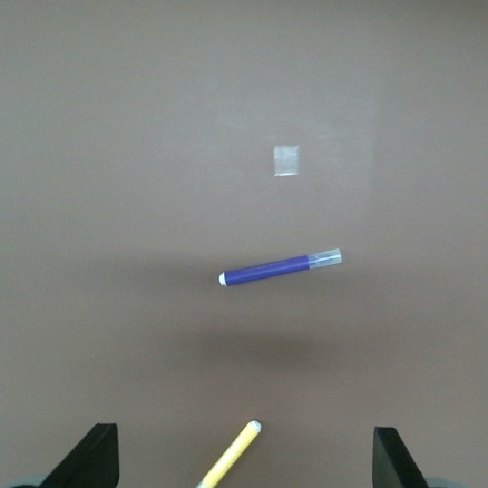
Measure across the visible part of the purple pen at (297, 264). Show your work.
Actual size ≈ 13.4 cm
Edges: (220, 280), (341, 255)
Size in the image = √((341 − 220)² + (280 − 255)²) = 124 px
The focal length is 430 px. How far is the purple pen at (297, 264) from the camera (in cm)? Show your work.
Distance = focal length × actual size ÷ size in the image = 430 × 13.4 ÷ 124 = 46.5 cm
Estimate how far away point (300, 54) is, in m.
0.435
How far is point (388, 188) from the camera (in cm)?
45.9
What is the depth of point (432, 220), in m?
0.465
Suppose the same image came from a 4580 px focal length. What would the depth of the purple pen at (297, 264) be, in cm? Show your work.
Distance = focal length × actual size ÷ size in the image = 4580 × 13.4 ÷ 124 = 494.9 cm
